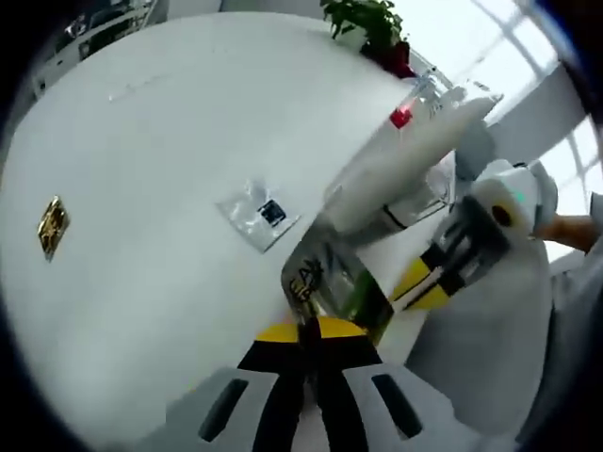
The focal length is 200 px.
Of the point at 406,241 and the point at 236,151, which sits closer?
the point at 236,151

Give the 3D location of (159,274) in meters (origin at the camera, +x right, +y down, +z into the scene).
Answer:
(-0.124, 0.041, 0.133)

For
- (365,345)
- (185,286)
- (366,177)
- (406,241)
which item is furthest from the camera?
(406,241)

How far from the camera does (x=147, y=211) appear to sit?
0.476ft

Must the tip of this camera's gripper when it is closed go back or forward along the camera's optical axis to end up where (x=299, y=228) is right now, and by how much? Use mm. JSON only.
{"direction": "forward", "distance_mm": 73}

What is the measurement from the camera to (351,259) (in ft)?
0.50

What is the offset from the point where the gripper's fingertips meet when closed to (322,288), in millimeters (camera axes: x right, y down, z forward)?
(14, -8, 6)

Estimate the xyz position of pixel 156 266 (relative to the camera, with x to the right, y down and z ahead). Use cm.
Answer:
(-12.8, 3.4, 13.4)

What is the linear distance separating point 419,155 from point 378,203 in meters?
0.05

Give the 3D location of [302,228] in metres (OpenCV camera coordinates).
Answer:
(-0.003, 0.002, 0.199)

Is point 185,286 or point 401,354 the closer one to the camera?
point 185,286

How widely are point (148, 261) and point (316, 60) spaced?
54.8 cm

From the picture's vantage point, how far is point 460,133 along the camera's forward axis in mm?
60

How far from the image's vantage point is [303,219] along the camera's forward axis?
0.664 ft

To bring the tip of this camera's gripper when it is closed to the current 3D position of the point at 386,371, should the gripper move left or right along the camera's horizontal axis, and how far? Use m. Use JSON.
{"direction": "right", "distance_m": 0.030}

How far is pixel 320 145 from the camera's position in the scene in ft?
0.83

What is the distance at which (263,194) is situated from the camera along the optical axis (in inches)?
7.68

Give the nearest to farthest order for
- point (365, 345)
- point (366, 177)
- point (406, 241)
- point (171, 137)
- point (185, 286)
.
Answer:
point (365, 345) < point (366, 177) < point (185, 286) < point (171, 137) < point (406, 241)

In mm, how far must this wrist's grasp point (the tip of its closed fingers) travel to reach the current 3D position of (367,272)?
65

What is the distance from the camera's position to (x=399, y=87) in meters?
0.57

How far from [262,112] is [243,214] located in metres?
0.16

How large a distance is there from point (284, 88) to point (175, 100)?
0.587 feet

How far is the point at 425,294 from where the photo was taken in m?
0.17

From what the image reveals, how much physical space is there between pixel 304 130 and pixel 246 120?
0.08m

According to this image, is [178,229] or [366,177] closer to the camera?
[366,177]

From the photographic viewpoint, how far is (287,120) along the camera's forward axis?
0.822ft

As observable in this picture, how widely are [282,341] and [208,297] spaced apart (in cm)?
9.8
